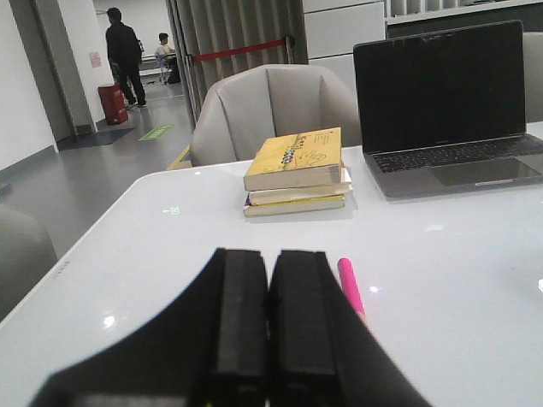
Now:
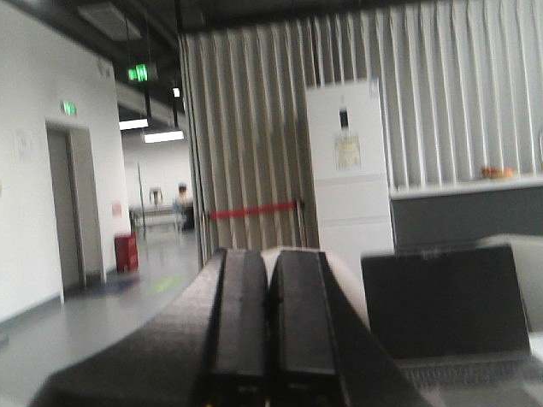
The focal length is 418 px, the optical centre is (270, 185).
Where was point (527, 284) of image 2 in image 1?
[527, 78]
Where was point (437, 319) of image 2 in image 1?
[431, 105]
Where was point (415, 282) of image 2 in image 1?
[411, 67]
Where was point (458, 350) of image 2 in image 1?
[450, 135]
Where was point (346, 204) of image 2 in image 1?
[339, 34]
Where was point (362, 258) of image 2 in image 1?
[356, 47]
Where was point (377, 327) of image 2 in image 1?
[368, 118]
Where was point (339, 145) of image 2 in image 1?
out of view
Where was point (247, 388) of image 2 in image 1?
on the gripper
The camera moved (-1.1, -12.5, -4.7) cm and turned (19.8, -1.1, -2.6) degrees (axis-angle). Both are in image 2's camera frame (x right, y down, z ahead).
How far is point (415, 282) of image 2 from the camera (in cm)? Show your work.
Same point in image 1: (411, 67)
Lens distortion: small
Corrected for the turn = (411, 67) rotated by (-19.8, 1.1, 2.6) degrees = (417, 221)
Shift in y = 221 - 282 = -61 px
Pixels from centre = 221 - 185 = 36 px
Depth = (focal length * move down - pixels from centre * move ahead) / shift = (418 * (-12.5) - 36 * (-4.7)) / (-61) = (-5225 - (-169.2)) / (-61) = -5055.8 / (-61) = 82.9 cm
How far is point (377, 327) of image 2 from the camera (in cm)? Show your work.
Same point in image 1: (368, 118)
Lens distortion: small
Corrected for the turn = (368, 118) rotated by (-19.8, 1.1, 2.6) degrees = (377, 269)
Shift in y = 269 - 327 = -58 px
Pixels from centre = 269 - 185 = 84 px
Depth = (focal length * move down - pixels from centre * move ahead) / shift = (418 * (-12.5) - 84 * (-4.7)) / (-58) = (-5225 - (-394.8)) / (-58) = -4830.2 / (-58) = 83.3 cm
